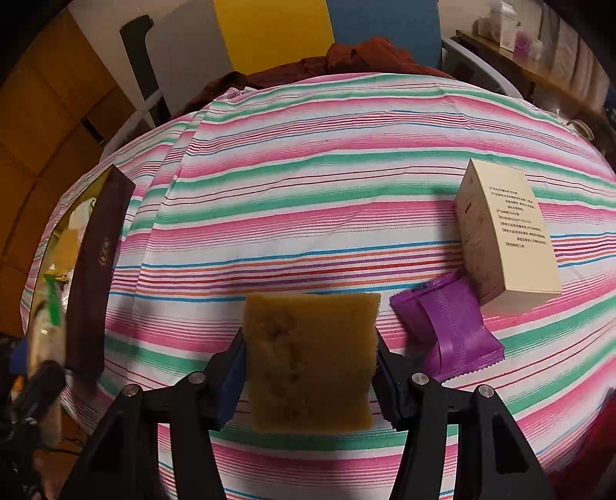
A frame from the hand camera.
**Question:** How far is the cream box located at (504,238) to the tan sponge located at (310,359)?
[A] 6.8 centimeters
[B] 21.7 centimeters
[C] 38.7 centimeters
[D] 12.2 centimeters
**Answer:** D

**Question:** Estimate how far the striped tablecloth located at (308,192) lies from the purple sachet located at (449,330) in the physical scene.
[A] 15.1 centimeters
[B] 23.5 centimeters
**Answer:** A

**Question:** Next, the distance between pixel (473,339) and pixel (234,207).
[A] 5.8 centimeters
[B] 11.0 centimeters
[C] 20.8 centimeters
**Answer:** C

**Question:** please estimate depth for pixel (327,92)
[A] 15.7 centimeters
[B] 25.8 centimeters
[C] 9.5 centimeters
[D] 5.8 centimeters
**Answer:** B

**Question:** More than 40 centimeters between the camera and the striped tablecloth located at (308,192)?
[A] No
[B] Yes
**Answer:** A

